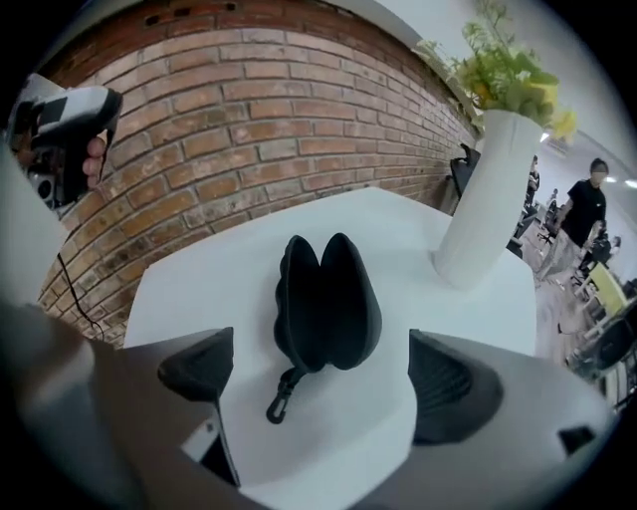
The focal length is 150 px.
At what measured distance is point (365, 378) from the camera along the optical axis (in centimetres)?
11.6

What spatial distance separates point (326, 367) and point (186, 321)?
7.76 inches

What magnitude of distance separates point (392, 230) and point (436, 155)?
1096 mm

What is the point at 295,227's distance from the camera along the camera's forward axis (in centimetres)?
33.3

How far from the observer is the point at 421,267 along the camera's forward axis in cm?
21.9

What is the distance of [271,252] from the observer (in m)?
0.269

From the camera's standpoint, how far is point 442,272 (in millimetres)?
194

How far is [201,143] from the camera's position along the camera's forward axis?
253 millimetres

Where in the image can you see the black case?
(323, 298)

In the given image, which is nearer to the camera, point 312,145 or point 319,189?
point 312,145

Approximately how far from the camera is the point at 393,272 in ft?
0.703

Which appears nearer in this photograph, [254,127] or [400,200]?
[254,127]

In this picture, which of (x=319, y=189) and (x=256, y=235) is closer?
(x=256, y=235)

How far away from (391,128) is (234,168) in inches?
26.05

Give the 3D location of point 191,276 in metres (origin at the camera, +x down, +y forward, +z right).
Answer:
(0.035, 0.230, -0.234)

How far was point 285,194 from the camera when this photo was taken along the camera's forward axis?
45.0cm

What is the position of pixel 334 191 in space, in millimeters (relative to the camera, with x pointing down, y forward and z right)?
(-251, 545, 64)

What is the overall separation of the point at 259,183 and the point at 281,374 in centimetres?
44.0
